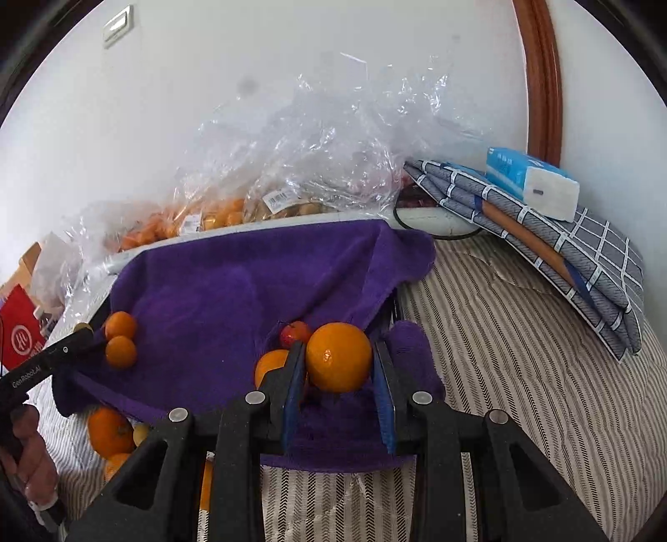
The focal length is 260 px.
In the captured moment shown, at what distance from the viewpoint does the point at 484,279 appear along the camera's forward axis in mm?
215

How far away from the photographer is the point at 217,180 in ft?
1.18

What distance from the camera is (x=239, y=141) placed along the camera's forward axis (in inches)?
13.32

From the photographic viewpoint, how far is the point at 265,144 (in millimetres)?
334

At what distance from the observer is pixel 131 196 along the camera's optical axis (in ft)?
1.31

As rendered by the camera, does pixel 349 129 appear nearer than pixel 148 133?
Yes

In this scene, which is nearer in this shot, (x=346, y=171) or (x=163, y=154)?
(x=346, y=171)

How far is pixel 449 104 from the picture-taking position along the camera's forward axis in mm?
326

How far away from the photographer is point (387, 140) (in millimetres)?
235

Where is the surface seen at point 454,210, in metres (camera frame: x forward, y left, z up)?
(0.248, -0.124, 0.079)

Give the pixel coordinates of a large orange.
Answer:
(338, 359)

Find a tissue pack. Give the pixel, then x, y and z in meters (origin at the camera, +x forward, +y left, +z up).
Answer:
(533, 183), at (0.209, -0.218, 0.112)

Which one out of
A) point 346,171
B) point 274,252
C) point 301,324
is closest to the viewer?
point 301,324

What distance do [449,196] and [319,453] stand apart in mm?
260

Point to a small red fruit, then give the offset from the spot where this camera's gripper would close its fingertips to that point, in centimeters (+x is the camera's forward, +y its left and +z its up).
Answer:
(293, 332), offset (3.8, 3.1, 0.4)

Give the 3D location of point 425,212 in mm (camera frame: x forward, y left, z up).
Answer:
(270, -98, 81)

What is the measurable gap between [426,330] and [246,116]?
0.40 m

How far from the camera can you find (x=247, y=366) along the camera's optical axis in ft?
0.56

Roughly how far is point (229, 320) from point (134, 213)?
341mm

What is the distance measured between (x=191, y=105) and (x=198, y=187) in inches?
6.25
